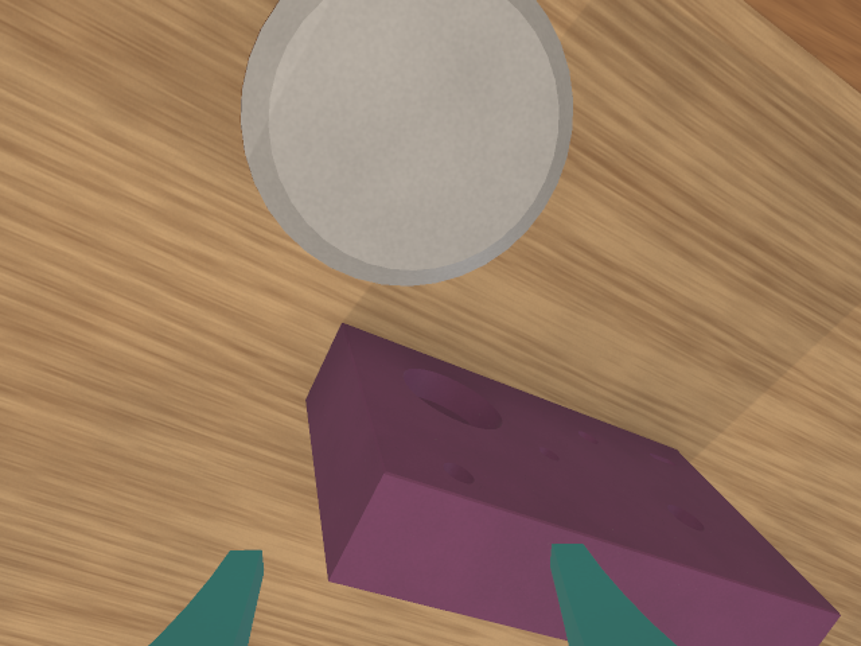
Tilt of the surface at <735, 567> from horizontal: 90°
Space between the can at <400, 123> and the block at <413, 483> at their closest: 5.7 cm
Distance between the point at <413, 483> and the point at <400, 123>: 9.5 cm
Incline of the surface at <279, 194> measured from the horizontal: 44°
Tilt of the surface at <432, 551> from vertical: 90°
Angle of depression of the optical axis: 65°
